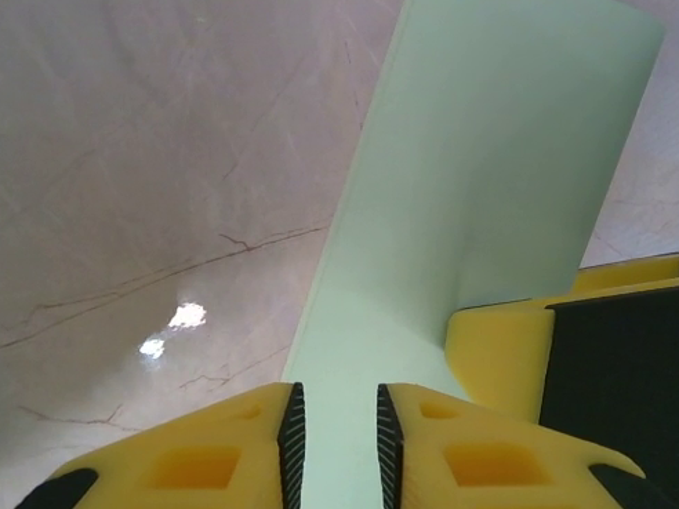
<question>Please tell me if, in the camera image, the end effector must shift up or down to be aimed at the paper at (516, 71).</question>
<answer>Up</answer>
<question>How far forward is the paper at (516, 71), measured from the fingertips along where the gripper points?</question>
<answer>8.3 centimeters</answer>
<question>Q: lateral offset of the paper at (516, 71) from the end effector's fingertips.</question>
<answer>5.0 centimeters right</answer>
